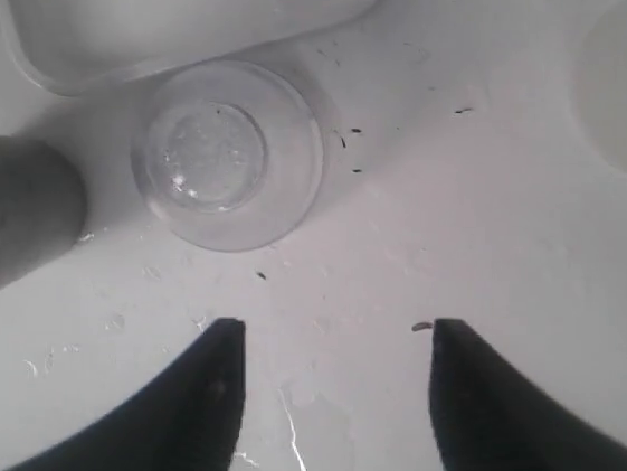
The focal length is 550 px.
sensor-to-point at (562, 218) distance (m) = 0.26
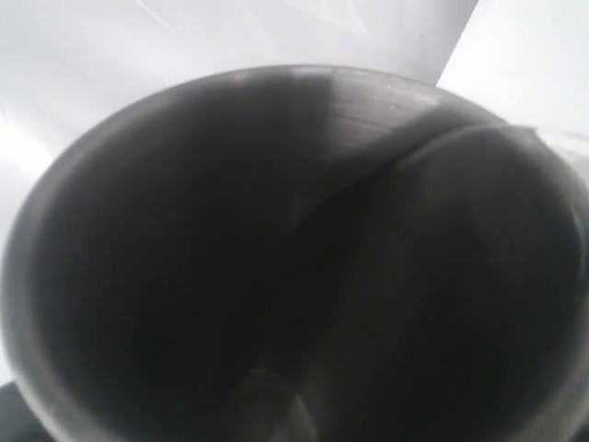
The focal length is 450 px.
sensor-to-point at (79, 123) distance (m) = 0.49
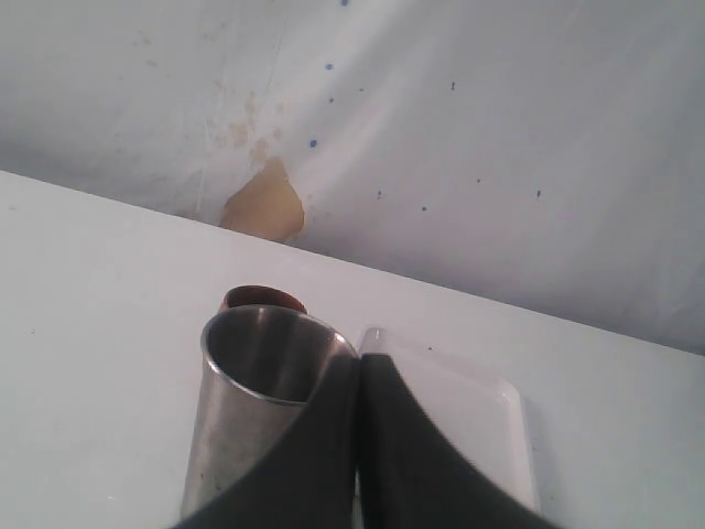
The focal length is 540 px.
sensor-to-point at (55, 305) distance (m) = 0.48
